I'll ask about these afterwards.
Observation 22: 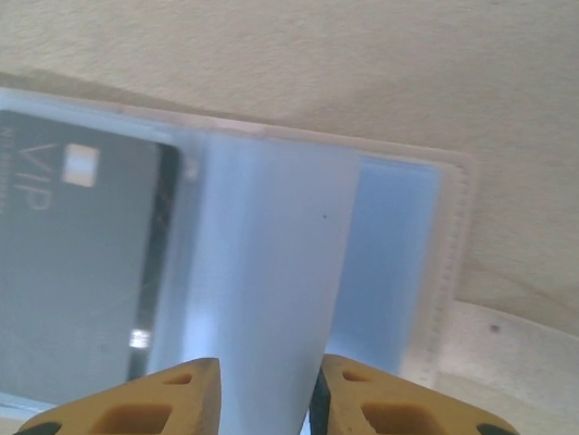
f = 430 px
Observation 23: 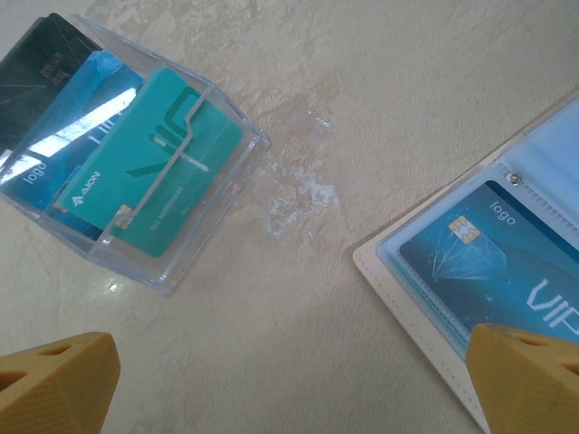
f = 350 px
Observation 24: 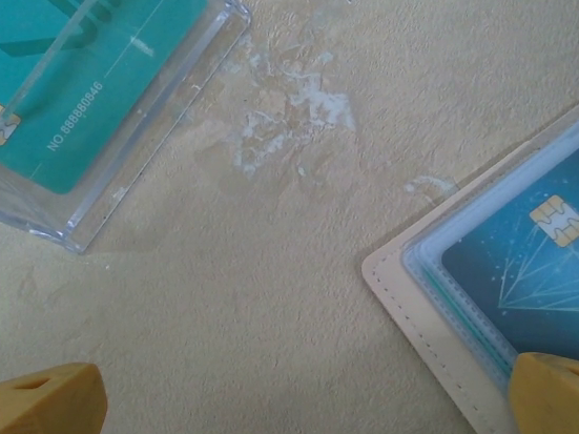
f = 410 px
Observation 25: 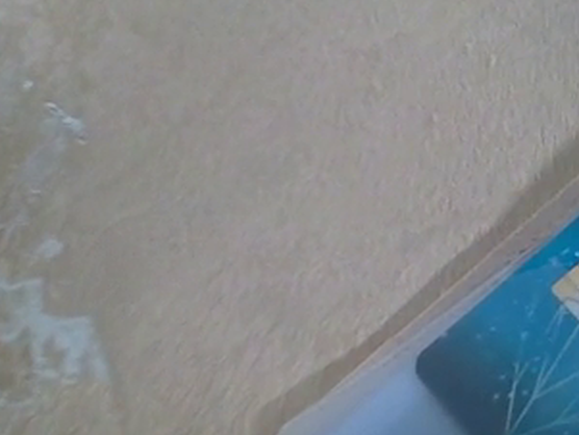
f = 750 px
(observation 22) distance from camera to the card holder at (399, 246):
122 mm
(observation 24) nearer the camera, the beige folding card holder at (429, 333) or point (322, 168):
The beige folding card holder at (429, 333)
